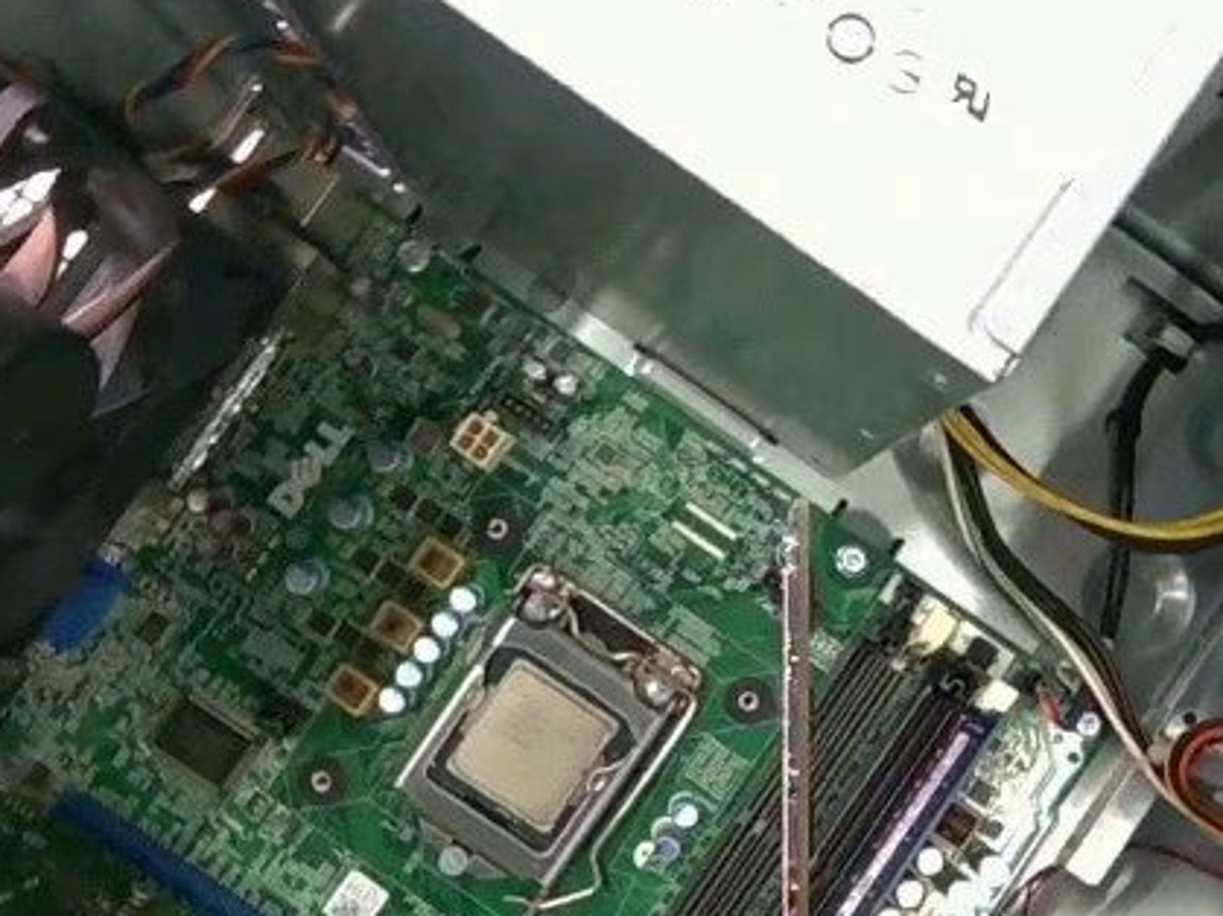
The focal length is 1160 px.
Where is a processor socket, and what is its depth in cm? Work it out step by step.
Position in the image: (567, 713)
Edge pixels: (476, 854), (625, 620)
Apparent size = sqrt((625 - 476)**2 + (854 - 620)**2) = 277 px
Real size ~ 6.7 cm
Distance = focal length * real size / apparent size = 1160 * 6.7 / 277 = 28.1 cm
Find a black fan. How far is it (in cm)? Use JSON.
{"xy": [4, 357], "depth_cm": 17.3}
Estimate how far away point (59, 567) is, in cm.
22.5
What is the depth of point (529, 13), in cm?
14.6
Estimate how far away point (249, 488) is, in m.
0.28
